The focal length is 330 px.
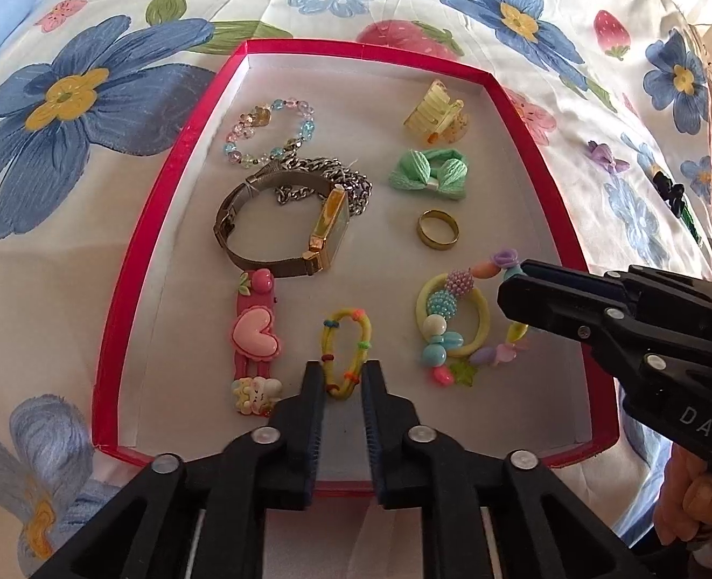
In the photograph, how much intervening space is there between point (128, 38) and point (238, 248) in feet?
0.913

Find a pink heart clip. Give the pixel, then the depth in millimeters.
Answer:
[255, 333], 122 millimeters

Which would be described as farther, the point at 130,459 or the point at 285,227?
the point at 285,227

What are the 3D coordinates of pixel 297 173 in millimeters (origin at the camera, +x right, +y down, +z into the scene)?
(-29, -58, 159)

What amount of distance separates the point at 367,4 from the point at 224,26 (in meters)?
0.172

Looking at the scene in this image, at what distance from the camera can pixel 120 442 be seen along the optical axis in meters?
0.093

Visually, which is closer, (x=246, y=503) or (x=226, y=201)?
(x=246, y=503)

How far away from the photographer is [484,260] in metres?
0.168

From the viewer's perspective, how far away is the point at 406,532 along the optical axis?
3.73 inches

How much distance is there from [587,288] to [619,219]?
199 millimetres

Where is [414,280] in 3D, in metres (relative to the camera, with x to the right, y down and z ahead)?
(0.028, -0.004, 0.156)

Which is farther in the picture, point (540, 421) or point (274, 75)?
point (274, 75)

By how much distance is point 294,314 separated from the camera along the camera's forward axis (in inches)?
5.46

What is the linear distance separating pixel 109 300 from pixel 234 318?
63 mm

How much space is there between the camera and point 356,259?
15.6cm

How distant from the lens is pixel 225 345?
127mm

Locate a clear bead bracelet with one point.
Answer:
(271, 134)

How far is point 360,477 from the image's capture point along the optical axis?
0.370ft

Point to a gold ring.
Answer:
[437, 230]

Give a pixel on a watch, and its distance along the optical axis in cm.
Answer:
(282, 231), 15.7 cm

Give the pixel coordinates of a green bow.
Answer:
[427, 174]

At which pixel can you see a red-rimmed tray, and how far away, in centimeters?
[131, 296], 11.1 centimeters

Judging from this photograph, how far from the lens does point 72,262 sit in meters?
0.122
